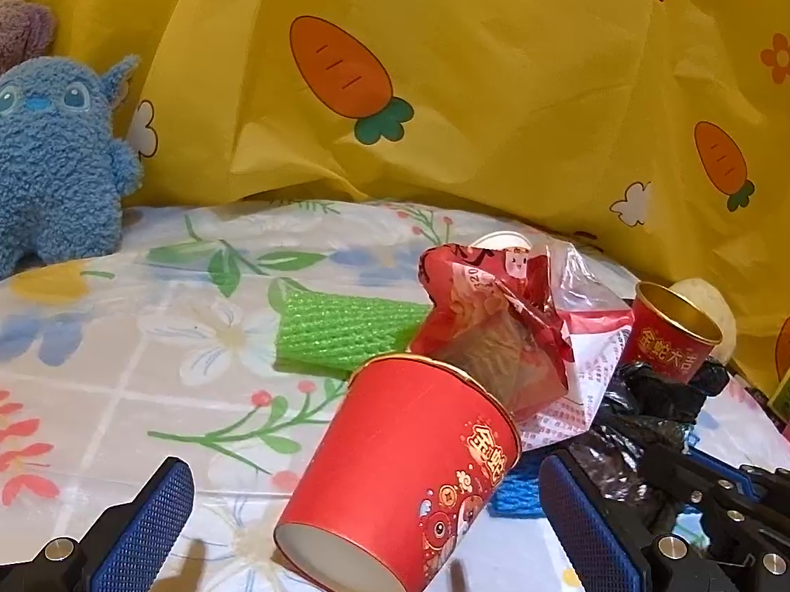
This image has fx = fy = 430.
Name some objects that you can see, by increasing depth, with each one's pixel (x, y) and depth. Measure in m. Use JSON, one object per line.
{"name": "red plastic snack wrapper", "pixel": [535, 328], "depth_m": 0.180}
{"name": "red paper cup", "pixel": [670, 334], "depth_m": 0.208}
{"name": "green foam net", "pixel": [326, 331], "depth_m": 0.232}

